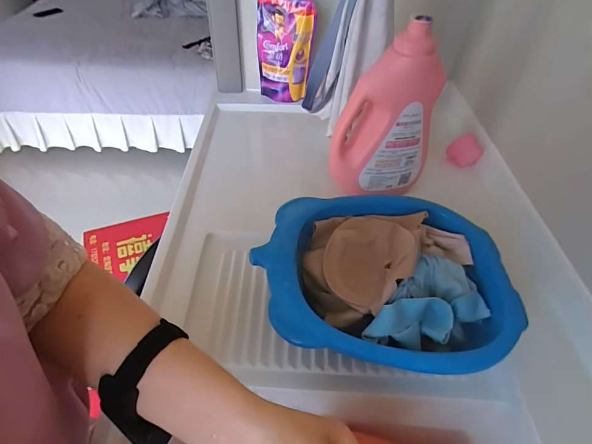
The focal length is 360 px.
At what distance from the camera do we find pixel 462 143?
763 millimetres

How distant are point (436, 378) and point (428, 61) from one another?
432 mm

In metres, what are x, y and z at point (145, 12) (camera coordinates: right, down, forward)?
(-0.802, -1.112, 1.991)

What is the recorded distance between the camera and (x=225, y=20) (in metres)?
0.81

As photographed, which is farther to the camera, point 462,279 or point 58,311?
point 462,279

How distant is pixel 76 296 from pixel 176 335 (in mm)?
87

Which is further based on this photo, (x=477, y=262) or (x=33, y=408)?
(x=477, y=262)

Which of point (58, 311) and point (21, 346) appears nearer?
point (21, 346)

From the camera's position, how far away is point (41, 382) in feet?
0.79

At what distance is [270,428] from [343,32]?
65.2cm

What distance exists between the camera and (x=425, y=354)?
14.57 inches

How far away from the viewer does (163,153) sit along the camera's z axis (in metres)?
2.07

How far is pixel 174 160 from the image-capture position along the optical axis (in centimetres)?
208.0

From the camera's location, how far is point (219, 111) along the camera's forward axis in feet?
2.88

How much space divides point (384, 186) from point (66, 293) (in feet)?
1.70

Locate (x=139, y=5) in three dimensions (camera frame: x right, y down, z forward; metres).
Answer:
(-0.836, -1.151, 2.004)

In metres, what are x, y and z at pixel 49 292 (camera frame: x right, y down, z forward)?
(-0.200, 0.058, 0.286)

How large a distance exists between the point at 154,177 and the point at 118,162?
209mm

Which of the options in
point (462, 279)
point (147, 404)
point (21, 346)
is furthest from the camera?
point (462, 279)

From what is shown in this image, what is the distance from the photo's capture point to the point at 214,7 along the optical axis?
0.81 metres

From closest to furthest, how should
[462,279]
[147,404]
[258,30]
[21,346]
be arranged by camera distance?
[21,346] → [147,404] → [462,279] → [258,30]

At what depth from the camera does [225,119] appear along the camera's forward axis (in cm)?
90.0

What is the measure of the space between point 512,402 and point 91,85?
6.894 ft
